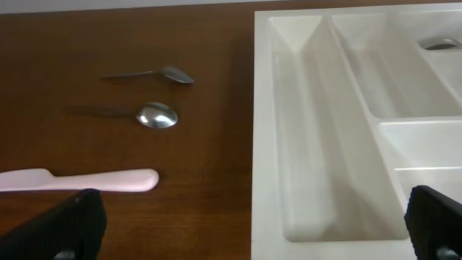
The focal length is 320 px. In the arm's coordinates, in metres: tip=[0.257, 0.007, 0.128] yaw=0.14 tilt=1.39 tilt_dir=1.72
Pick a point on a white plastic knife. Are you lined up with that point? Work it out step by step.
White plastic knife: pixel (26, 179)
Spot straight below the gripper: below the picture
Error right in the picture ≈ -0.210 m
Error up in the picture ≈ 0.120 m
Picture right, in the arm's axes = (cos(yaw), sin(yaw)) = (cos(0.14), sin(0.14)) = (0.990, 0.140)
Picture up, in the arm's axes = (-sin(yaw), cos(yaw)) = (-0.140, 0.990)
Move = error right · picture right + error up · picture up = -0.210 · (0.990, 0.140) + 0.120 · (-0.140, 0.990) = (-0.225, 0.089) m
New position = tip + move = (0.257, 0.007) + (-0.225, 0.089) = (0.032, 0.096) m
Distance to move = √((-0.225)² + 0.089²) = 0.242 m
Lined up (within 0.02 m)? 0.242 ≥ 0.02, so no
